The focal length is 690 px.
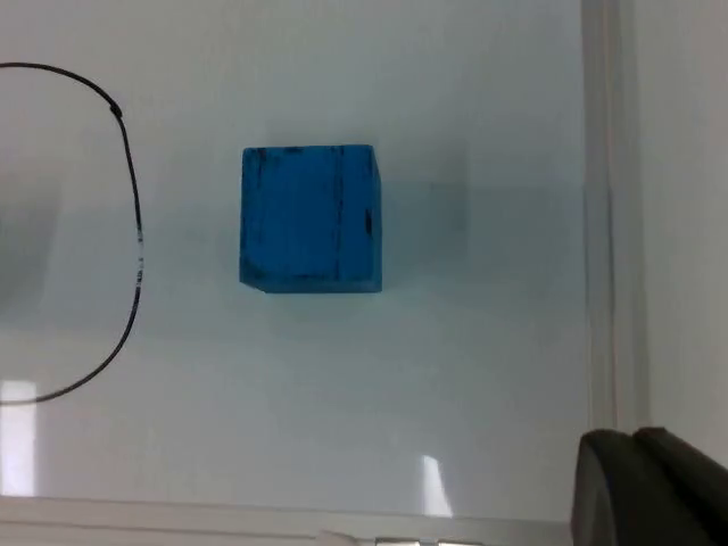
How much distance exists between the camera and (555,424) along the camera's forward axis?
28.4cm

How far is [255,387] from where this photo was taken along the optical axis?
299 millimetres

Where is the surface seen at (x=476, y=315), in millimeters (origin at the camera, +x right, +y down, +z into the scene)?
(48, 10, 292)

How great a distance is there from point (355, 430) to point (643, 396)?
0.12m

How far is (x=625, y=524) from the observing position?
0.296 feet

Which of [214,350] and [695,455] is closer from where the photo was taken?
[695,455]

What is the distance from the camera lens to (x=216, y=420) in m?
0.30

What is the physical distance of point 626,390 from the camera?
28.4 cm

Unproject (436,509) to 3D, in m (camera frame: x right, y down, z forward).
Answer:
(0.030, 0.088, 0.284)

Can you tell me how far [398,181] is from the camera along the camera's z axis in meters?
0.30

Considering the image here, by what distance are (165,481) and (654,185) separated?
0.24 meters

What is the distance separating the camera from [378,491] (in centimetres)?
28.8

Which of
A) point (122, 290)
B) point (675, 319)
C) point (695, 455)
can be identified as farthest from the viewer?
point (122, 290)

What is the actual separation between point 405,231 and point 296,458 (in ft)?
0.35

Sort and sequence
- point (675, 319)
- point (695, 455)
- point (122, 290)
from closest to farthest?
point (695, 455) → point (675, 319) → point (122, 290)

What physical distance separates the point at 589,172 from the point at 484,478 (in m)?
0.14

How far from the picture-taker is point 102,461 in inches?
11.87

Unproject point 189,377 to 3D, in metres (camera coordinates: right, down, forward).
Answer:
(-0.075, 0.037, 0.302)

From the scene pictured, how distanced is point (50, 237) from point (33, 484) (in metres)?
0.11

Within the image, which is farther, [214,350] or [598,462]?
[214,350]

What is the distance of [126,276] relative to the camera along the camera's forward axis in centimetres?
31.1

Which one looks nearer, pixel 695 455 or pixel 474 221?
pixel 695 455

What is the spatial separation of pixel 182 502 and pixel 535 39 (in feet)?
0.82
